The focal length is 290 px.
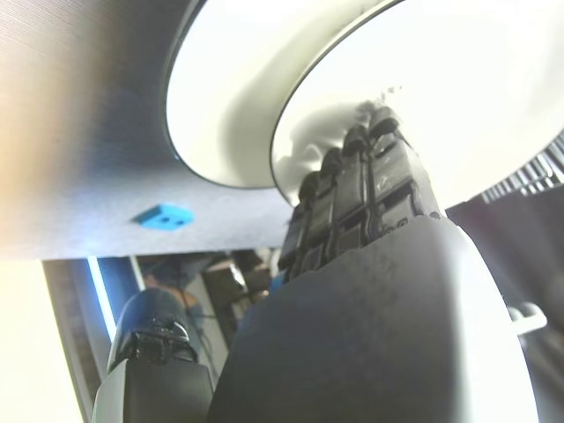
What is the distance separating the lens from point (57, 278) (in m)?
0.427

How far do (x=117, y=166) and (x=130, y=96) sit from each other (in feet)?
0.181

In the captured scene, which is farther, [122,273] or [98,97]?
[122,273]

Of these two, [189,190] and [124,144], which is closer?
[124,144]

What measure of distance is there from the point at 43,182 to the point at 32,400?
365mm

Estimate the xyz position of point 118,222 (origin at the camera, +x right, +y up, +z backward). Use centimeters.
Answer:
(-14.3, 0.2, -22.6)

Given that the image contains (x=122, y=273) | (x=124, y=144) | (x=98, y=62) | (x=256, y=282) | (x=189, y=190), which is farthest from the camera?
(x=256, y=282)

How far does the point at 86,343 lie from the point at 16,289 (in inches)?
4.61

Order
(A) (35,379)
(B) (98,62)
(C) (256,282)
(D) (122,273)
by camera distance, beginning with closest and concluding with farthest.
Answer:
(B) (98,62)
(A) (35,379)
(D) (122,273)
(C) (256,282)

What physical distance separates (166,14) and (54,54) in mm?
39

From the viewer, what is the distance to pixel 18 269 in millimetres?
394

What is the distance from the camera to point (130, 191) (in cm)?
19.3

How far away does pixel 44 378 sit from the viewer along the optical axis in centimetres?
36.1

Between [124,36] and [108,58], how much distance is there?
0.011 meters

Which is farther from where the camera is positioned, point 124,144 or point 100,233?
point 100,233

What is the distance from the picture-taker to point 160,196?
216mm

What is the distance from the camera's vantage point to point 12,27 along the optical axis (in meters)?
0.081

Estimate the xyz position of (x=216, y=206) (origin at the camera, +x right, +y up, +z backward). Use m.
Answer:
(-0.084, 0.018, -0.284)

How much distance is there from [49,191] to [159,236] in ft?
0.451

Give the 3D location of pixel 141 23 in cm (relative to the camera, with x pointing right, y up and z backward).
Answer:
(-5.4, 6.9, -9.7)

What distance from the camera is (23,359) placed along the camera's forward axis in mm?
355

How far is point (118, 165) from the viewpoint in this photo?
0.162m

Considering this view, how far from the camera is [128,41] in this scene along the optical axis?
101 mm
